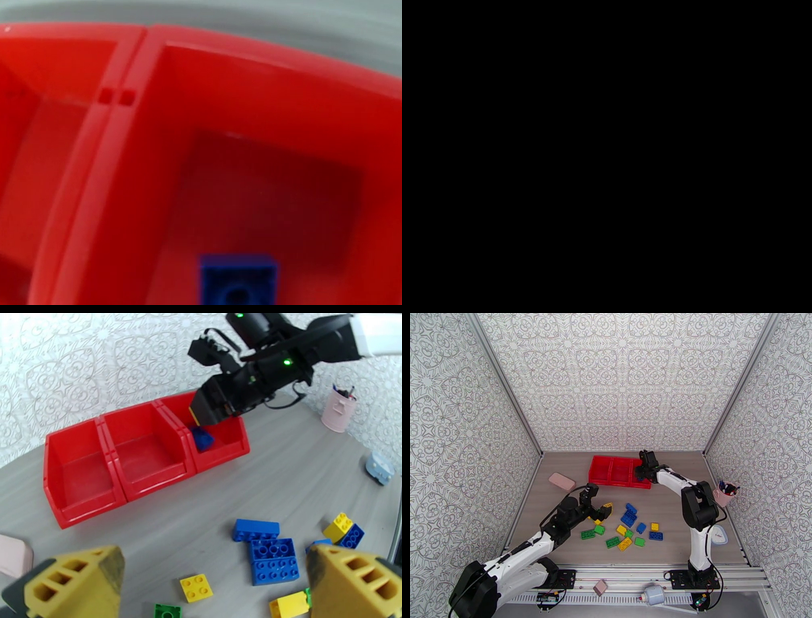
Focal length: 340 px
[INFO] less depth (the spot at x=384, y=239 vs the spot at x=326, y=5): The spot at x=384, y=239.
[INFO] the spot at x=351, y=62 depth from viewpoint: 20 cm.
[INFO] the spot at x=101, y=304 distance from viewpoint: 11 cm.
[INFO] farther item, the spot at x=79, y=214 vs the spot at x=57, y=20: The spot at x=57, y=20.
[INFO] sensor-to-spot at x=242, y=114 distance: 16 cm.
[INFO] distance the spot at x=242, y=114 to the spot at x=57, y=20: 20 cm.
[INFO] 3D dist the spot at x=326, y=5 to the spot at x=351, y=62: 5 cm.
[INFO] distance the spot at x=384, y=239 to the spot at x=101, y=304: 11 cm.
